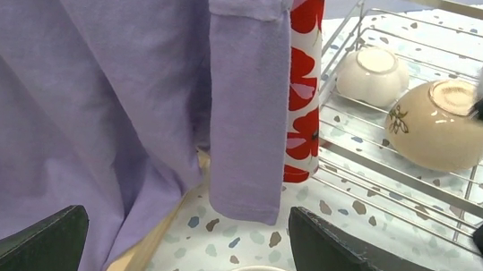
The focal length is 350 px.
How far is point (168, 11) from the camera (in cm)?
19.7
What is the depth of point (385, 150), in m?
0.46
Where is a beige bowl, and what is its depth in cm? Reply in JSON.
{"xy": [438, 124], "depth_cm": 37.8}
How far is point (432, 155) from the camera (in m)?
0.39
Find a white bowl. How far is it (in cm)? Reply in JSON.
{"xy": [371, 74], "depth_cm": 46.0}
